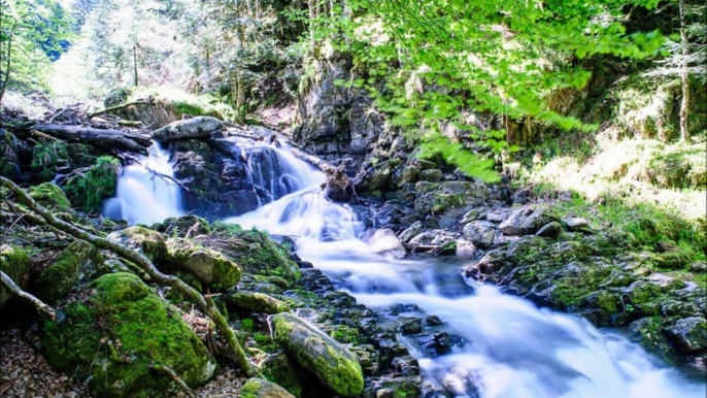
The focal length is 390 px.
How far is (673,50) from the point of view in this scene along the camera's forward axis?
9.67 m

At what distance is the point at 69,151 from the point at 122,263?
366 inches

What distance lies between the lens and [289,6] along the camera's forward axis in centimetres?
2189

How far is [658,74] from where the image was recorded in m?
10.3

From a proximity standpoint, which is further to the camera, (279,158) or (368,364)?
(279,158)

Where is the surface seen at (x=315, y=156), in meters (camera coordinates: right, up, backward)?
(-1.63, 1.86, -16.83)

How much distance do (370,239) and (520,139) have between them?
21.9 feet

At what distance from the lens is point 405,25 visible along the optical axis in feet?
13.4

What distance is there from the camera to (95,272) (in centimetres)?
326

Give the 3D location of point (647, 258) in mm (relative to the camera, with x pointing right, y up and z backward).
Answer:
(5119, -1031, -6746)

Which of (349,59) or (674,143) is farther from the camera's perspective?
(349,59)

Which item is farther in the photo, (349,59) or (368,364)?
(349,59)

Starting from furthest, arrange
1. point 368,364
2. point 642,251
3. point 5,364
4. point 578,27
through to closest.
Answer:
point 642,251 > point 368,364 > point 578,27 > point 5,364

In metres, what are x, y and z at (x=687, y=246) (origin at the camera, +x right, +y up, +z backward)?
(6.20, -0.89, -7.19)

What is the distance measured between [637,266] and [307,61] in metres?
16.9

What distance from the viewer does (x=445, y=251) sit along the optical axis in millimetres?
9227

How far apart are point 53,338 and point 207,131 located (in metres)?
12.2

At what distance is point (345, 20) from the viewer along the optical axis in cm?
524

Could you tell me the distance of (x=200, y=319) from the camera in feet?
11.7

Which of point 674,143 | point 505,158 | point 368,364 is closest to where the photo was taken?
point 368,364

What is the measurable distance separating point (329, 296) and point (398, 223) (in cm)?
562

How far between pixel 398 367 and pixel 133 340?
2.66m

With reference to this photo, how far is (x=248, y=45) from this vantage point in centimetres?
2138
